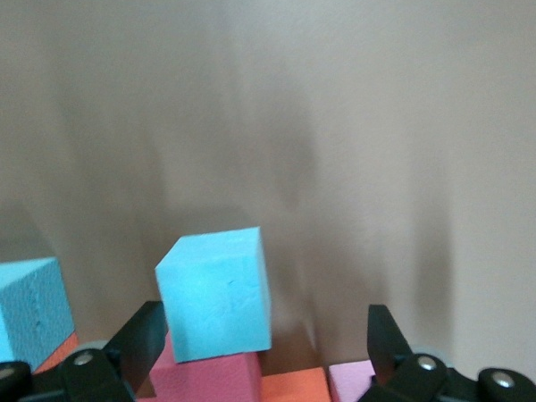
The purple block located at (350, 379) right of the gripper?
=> Yes
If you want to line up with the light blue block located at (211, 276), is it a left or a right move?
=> left
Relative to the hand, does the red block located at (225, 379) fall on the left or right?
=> left
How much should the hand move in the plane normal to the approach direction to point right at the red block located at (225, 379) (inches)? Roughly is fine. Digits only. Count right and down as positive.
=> -1, 2
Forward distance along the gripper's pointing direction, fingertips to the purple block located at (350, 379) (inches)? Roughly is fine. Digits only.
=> 3
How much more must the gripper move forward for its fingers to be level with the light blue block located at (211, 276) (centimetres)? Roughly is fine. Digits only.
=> 3
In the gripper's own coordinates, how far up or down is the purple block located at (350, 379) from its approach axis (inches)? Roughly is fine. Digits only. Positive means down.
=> 3
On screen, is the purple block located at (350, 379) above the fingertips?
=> No
